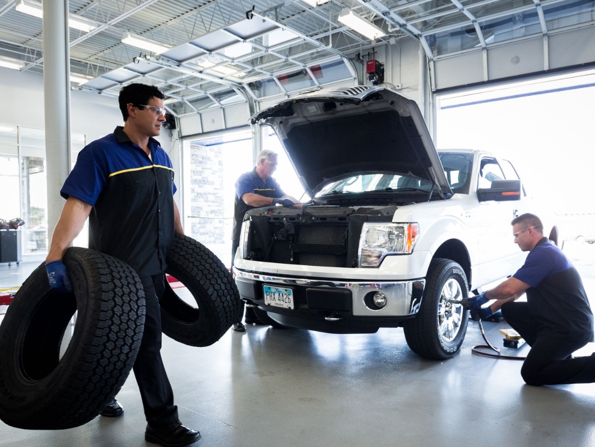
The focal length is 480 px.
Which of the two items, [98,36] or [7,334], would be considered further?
[98,36]

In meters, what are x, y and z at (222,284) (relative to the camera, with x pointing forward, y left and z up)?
(2.59, 0.40, -0.33)

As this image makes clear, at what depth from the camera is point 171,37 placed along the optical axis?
1093cm

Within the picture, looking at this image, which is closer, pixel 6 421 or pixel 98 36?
pixel 6 421

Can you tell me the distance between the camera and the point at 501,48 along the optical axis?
28.8 feet

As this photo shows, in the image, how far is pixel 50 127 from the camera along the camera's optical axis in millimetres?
4297

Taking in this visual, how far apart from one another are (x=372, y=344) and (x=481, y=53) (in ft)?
23.4

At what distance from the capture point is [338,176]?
4512 mm

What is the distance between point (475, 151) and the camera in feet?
14.4

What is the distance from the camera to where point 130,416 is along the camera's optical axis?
2678 millimetres

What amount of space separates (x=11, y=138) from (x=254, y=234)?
12.4 metres

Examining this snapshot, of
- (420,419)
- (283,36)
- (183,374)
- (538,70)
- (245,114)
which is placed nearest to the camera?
(420,419)

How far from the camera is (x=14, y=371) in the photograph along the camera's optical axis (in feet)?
6.99

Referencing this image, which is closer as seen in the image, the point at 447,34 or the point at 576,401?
the point at 576,401

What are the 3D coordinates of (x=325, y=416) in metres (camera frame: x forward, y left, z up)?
(2.60, -0.15, -1.06)

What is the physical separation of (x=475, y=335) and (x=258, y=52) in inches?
328

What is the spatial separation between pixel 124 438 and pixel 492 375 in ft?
7.68

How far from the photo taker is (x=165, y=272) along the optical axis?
252 centimetres

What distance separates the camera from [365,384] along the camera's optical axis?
10.2ft

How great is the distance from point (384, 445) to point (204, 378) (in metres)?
1.47

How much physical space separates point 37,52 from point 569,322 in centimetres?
1352

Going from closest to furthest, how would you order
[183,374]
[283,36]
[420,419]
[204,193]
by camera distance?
[420,419]
[183,374]
[283,36]
[204,193]

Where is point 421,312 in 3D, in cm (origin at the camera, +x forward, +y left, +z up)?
(330, -87, -62)
